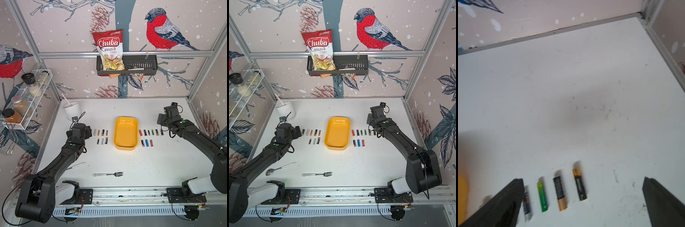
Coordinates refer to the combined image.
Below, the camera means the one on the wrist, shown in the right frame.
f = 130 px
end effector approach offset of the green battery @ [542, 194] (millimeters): 71
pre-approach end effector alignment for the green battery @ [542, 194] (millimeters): 67 left, 123 down
